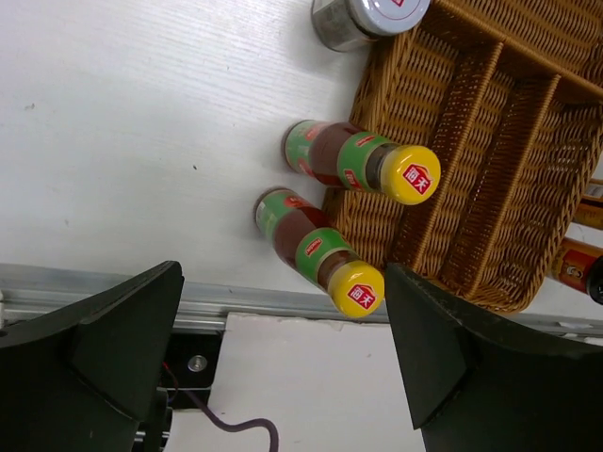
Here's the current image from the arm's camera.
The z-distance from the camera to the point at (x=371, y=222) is 41.7 centimeters.
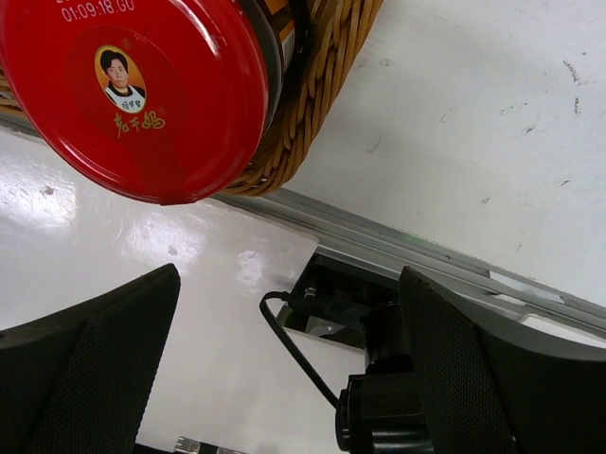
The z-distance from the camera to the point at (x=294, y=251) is 31.0 centimeters.
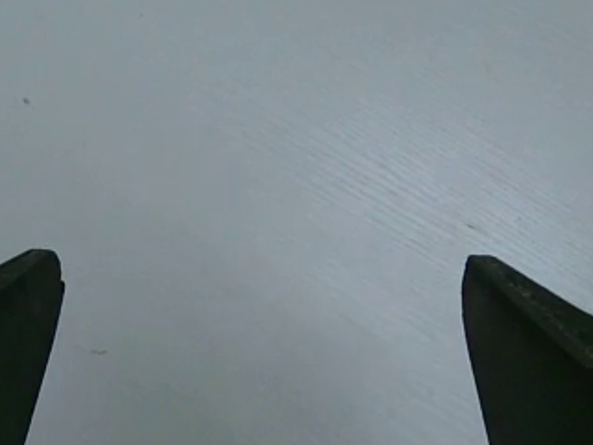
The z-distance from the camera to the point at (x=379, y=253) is 36.9 centimeters.
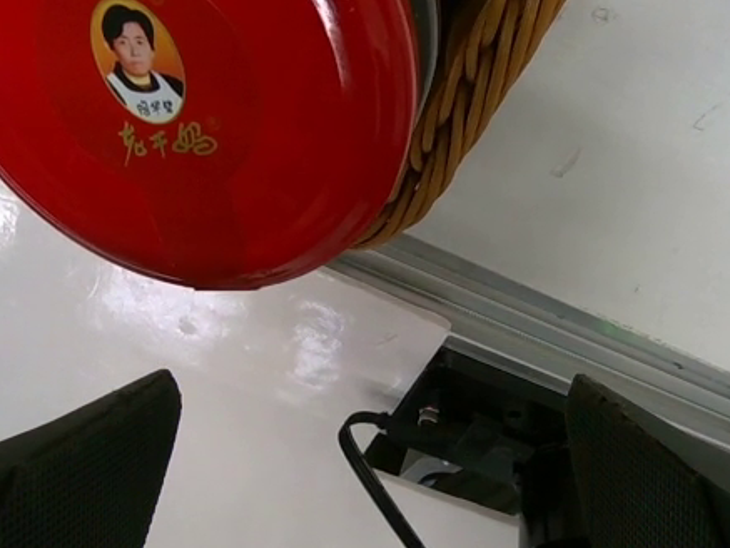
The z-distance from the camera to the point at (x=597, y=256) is 25.9 centimeters.
